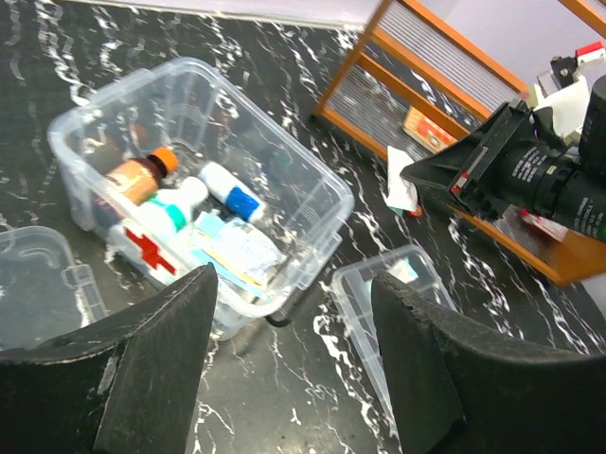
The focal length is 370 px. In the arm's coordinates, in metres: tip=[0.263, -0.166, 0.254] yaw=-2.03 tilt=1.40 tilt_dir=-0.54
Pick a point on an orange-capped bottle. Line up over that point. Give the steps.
Orange-capped bottle: pixel (137, 177)
Spot straight below the gripper: (185, 367)
Offset right in the picture ~ -0.078 m
Offset up in the picture ~ 0.162 m
Picture right, in the arm's axes = (cos(yaw), sin(yaw)) = (cos(-2.03), sin(-2.03)) = (-0.443, -0.896)
Picture up, in the arm's axes = (-sin(yaw), cos(yaw)) = (0.896, -0.443)
Move = offset right * picture right + offset up * picture up = -0.078 * (-0.443, -0.896) + 0.162 * (0.896, -0.443) = (0.180, -0.002) m
Goal = tip + move = (0.263, -0.166) + (0.180, -0.002) = (0.443, -0.168) m
Distance to move = sqrt(0.180**2 + (-0.002)**2) = 0.180 m
Lined up to begin with (within 0.02 m)? 0.180 >= 0.02, so no
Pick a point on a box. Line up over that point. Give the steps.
Box: pixel (182, 106)
Spot straight below the gripper: (185, 367)
Offset right in the picture ~ -0.053 m
Offset up in the picture ~ 0.246 m
Picture right, in the arm's axes = (cos(yaw), sin(yaw)) = (cos(-2.03), sin(-2.03)) = (-0.443, -0.896)
Picture up, in the arm's axes = (-sin(yaw), cos(yaw)) = (0.896, -0.443)
Move = offset right * picture right + offset up * picture up = -0.053 * (-0.443, -0.896) + 0.246 * (0.896, -0.443) = (0.244, -0.061) m
Goal = tip + move = (0.263, -0.166) + (0.244, -0.061) = (0.507, -0.227) m
Distance to move = sqrt(0.244**2 + (-0.061)**2) = 0.252 m
Lined up to begin with (within 0.02 m)? 0.252 >= 0.02, so no
